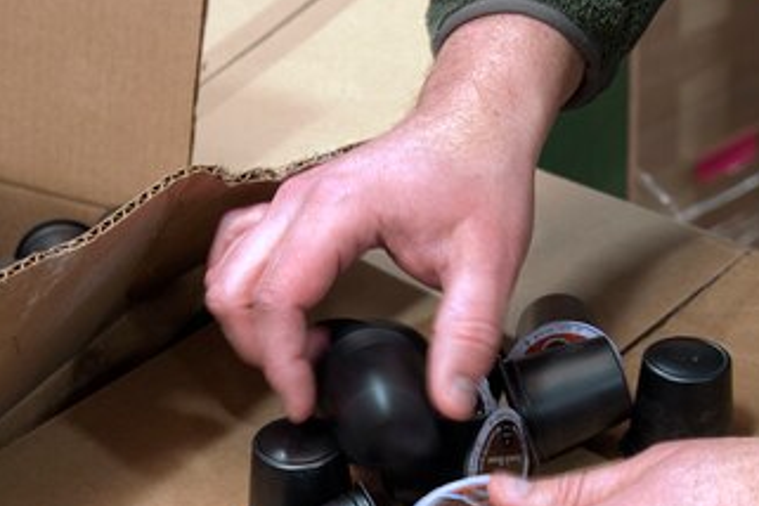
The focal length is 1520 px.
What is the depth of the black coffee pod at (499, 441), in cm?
68.9
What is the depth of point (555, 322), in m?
0.767
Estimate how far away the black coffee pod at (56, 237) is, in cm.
83.7
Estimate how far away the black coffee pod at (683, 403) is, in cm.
69.6
